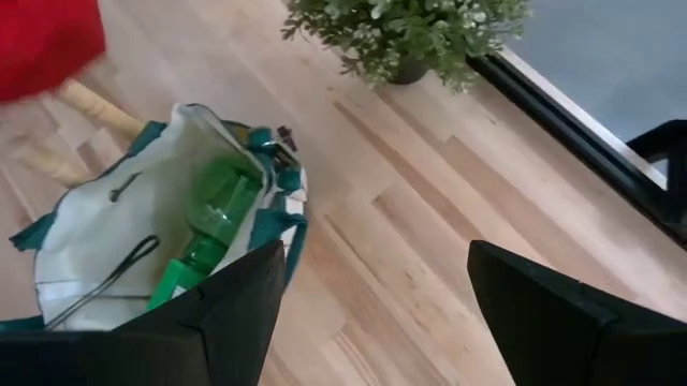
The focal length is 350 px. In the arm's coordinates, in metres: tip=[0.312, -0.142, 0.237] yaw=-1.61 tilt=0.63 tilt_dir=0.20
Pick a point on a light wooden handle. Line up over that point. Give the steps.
Light wooden handle: at (75, 94)
Where the gripper would land: (403, 273)
Gap right in the picture ≈ -0.214 m
Gap up in the picture ≈ 0.115 m
Picture right, in the arm's axes = (cos(yaw), sin(yaw)) = (cos(-1.61), sin(-1.61)) = (-0.039, -0.999)
Picture up, in the arm's axes = (-sin(yaw), cos(yaw)) = (0.999, -0.039)
Move = gap right × picture right + gap up × picture up = -0.214 × (-0.039, -0.999) + 0.115 × (0.999, -0.039) = (0.123, 0.209) m
Target = tip + move = (0.312, -0.142) + (0.123, 0.209) = (0.435, 0.067) m
Distance to move = √(0.123² + 0.209²) = 0.243 m
Lined up before moving (within 0.02 m)? 0.243 ≥ 0.02, so no
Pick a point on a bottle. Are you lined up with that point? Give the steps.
Bottle: at (228, 183)
Where the gripper would land: (403, 273)
Gap right in the picture ≈ -0.142 m
Gap up in the picture ≈ 0.071 m
Picture right, in the arm's axes = (cos(yaw), sin(yaw)) = (cos(-1.61), sin(-1.61)) = (-0.039, -0.999)
Picture up, in the arm's axes = (-sin(yaw), cos(yaw)) = (0.999, -0.039)
Move = gap right × picture right + gap up × picture up = -0.142 × (-0.039, -0.999) + 0.071 × (0.999, -0.039) = (0.076, 0.139) m
Target = tip + move = (0.312, -0.142) + (0.076, 0.139) = (0.388, -0.003) m
Distance to move = √(0.076² + 0.139²) = 0.158 m
Lined up (within 0.02 m)? 0.158 ≥ 0.02, so no
